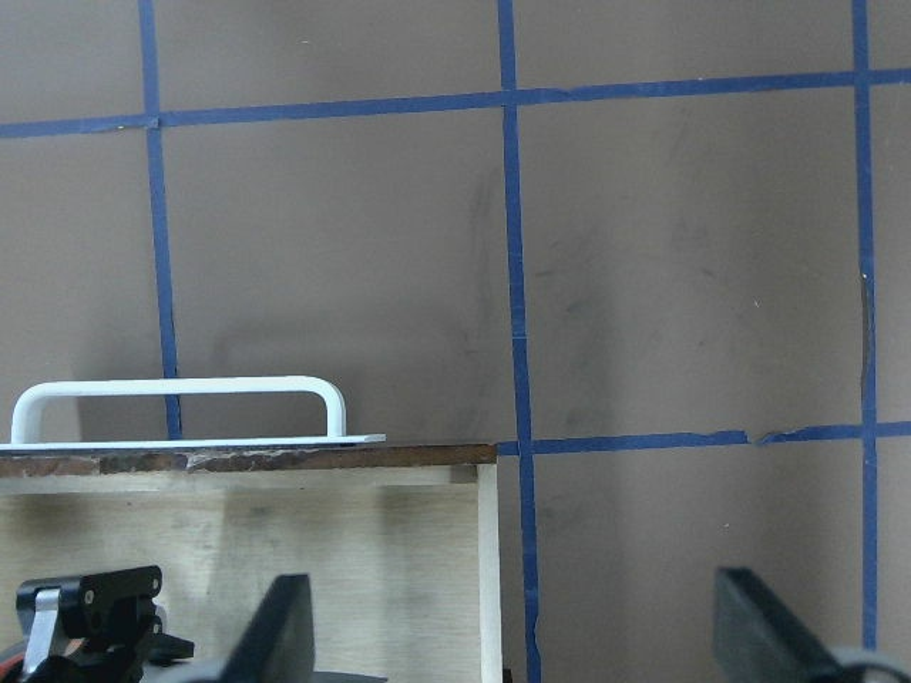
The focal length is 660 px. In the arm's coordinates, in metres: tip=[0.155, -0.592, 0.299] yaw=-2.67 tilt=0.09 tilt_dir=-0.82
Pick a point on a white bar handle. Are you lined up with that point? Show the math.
White bar handle: at (26, 413)
Where the gripper would land: (493, 465)
Offset right in the picture: about -0.235 m
Offset up in the picture: about 0.025 m
Picture right, in the arm's axes = (cos(yaw), sin(yaw)) = (cos(-2.67), sin(-2.67)) = (-0.891, -0.454)
Picture up, in the arm's axes = (-sin(yaw), cos(yaw)) = (0.454, -0.891)
Move = offset right * picture right + offset up * picture up = -0.235 * (-0.891, -0.454) + 0.025 * (0.454, -0.891) = (0.221, 0.084) m
Target = tip + move = (0.155, -0.592) + (0.221, 0.084) = (0.376, -0.508) m
Length of the move = sqrt(0.221^2 + 0.084^2) = 0.236 m
Lined up (within 0.02 m)? 0.236 >= 0.02, so no
